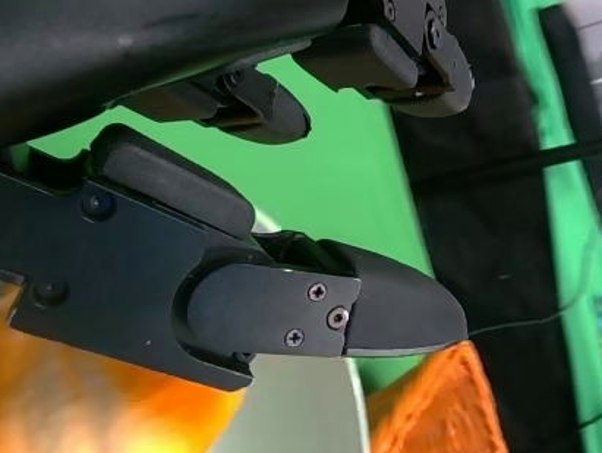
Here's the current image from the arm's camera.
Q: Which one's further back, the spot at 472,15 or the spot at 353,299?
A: spot at 472,15
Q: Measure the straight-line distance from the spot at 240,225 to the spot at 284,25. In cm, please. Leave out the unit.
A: 3.8
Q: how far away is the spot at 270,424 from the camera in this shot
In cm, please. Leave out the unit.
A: 26.3
